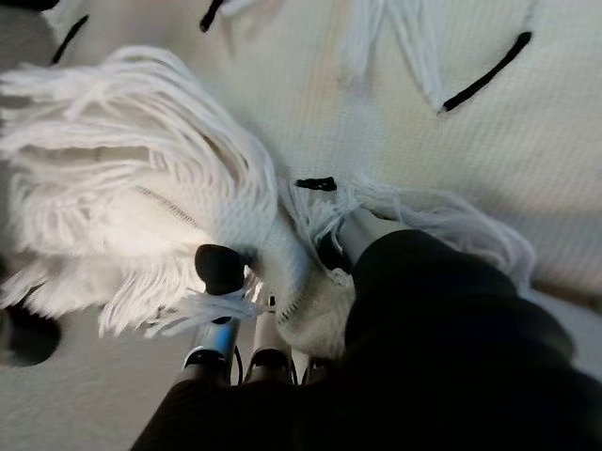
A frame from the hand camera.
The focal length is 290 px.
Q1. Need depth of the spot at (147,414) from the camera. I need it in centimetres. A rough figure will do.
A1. around 43 centimeters

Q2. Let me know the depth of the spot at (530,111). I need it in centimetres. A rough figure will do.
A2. around 14 centimeters

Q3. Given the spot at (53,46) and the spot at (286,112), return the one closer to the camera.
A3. the spot at (286,112)

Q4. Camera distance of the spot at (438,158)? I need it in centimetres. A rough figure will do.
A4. around 15 centimeters

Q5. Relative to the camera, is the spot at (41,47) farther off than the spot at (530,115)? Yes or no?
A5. yes

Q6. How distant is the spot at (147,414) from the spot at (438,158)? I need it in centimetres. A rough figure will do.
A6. around 51 centimeters

